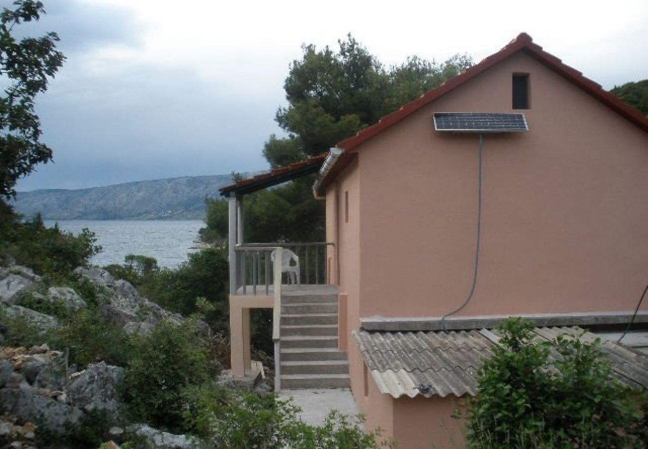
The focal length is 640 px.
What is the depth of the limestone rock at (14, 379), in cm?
725.4
